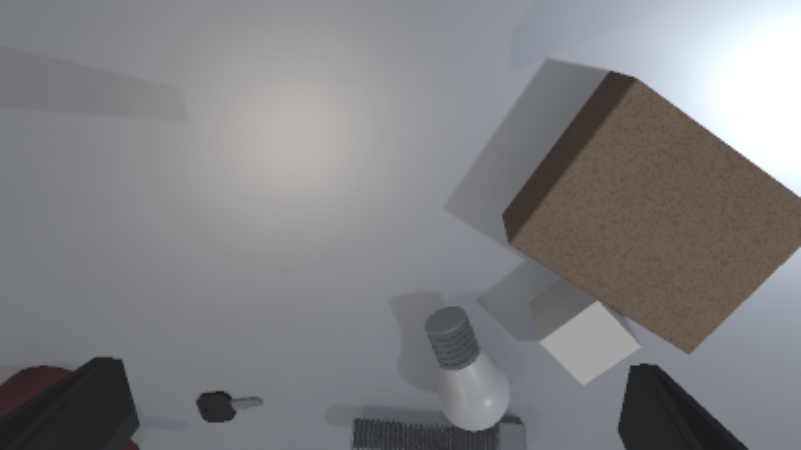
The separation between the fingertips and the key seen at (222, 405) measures 292 millimetres.
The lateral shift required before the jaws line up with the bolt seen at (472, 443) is 29 millimetres right.
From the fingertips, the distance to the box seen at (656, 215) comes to 181 millimetres.
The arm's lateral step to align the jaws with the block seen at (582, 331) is 85 millimetres right.
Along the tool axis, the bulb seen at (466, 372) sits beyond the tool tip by 146 millimetres.
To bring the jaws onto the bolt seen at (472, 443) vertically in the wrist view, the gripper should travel 190 millimetres down.
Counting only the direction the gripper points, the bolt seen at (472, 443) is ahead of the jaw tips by 159 millimetres.
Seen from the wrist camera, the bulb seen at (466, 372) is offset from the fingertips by 24 millimetres right.
